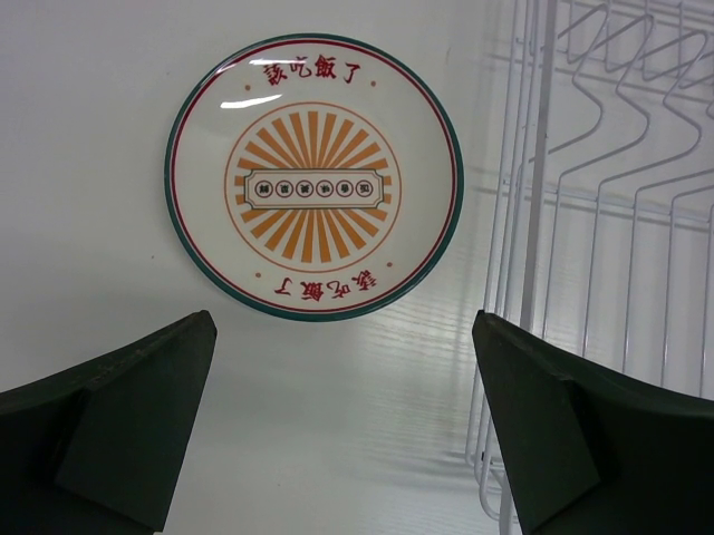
Give me the range from the camera to the point at (524, 279).
32.2 centimetres
Based on this photo, what's the distance between the point at (673, 431) and the point at (288, 253)?
26.1 centimetres
Say the depth of the point at (288, 253).
29.9 centimetres
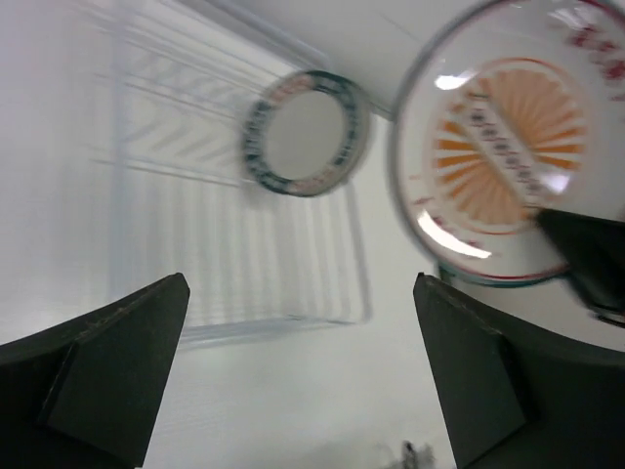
Give me the range from the camera to the point at (332, 126).
51.6 centimetres
Based on this photo, what's the distance between the point at (129, 425) and the point at (308, 403)?
46.7 centimetres
Say the depth of the point at (308, 403).
53.3 centimetres
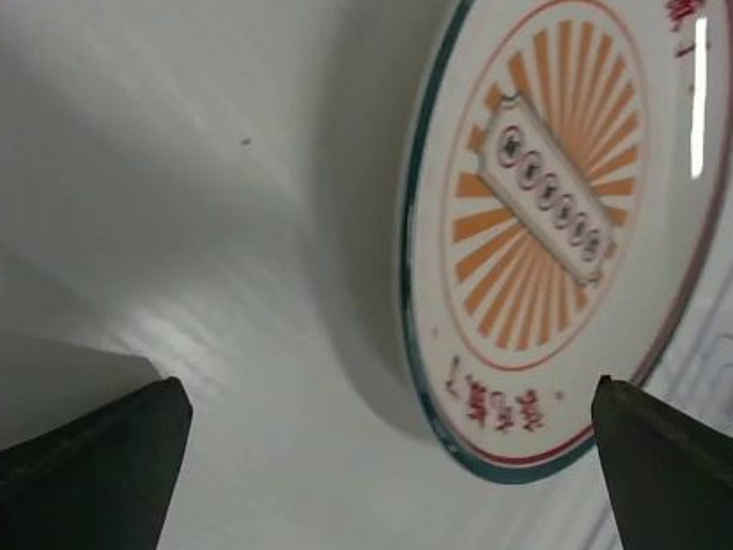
Give me the range from the camera to the point at (89, 483).
10.7 centimetres
Based on this photo, what's the distance between the point at (270, 391) and the point at (535, 303)?
10.8 centimetres
Say the depth of the point at (270, 391).
17.2 centimetres
